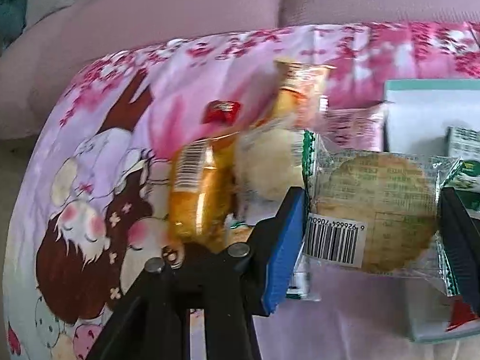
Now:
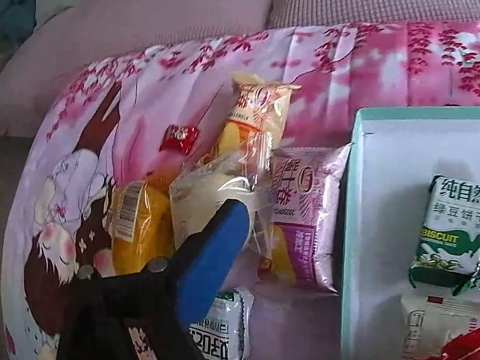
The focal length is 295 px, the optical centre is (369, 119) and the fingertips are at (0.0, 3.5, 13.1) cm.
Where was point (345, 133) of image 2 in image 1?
[373, 101]
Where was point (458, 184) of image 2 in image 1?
[467, 130]
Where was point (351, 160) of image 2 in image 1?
[388, 114]
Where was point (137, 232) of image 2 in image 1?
[201, 183]
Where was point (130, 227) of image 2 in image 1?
[194, 179]
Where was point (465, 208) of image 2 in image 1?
[474, 146]
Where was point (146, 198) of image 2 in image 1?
[210, 152]
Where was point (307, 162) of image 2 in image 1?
[357, 115]
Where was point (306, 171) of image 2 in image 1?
[358, 121]
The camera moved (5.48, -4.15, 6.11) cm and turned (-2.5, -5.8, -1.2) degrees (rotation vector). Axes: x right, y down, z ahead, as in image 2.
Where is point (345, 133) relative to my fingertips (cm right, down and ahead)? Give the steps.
In image 1: (373, 101)
Lens distortion: small
Corrected for the turn = (373, 101) rotated by (2.5, 5.8, 1.2) degrees = (404, 88)
Shift in x = 404 - 345 = 59 px
Pixels from centre = 404 - 369 = 35 px
Depth = (focal length * move right - pixels from centre * move ahead) / shift = (295 * 5.48 - 35 * 6.11) / 59 = (1616.6 - 213.85) / 59 = 1402.75 / 59 = 23.8 cm
Right of the camera = (x - centre x) * depth / focal length = (345 - 369) * 23.8 / 295 = -1.9 cm
Down from the camera = (y - centre y) * depth / focal length = (133 - 119) * 23.8 / 295 = 1.1 cm
Offset = (right, down, depth) - fingertips = (-1.9, 1.1, 23.8) - (0.0, 3.5, 13.1) = (-1.9, -2.4, 10.7) cm
Between the fingers? no
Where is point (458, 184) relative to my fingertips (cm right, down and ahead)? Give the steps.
In image 1: (467, 130)
Lens distortion: small
Corrected for the turn = (467, 130) rotated by (2.5, 5.8, 1.2) degrees = (501, 120)
Shift in y = 120 - 184 = -64 px
Pixels from centre = 120 - 119 = 1 px
Depth = (focal length * move down - pixels from centre * move ahead) / shift = (295 * (-4.15) - 1 * 6.11) / (-64) = (-1224.25 - 6.11) / (-64) = -1230.36 / (-64) = 19.2 cm
Right of the camera: about 6.1 cm
Down from the camera: about 4.5 cm
Offset = (right, down, depth) - fingertips = (6.1, 4.5, 19.2) - (0.0, 3.5, 13.1) = (6.1, 1.0, 6.1) cm
Between the fingers? no
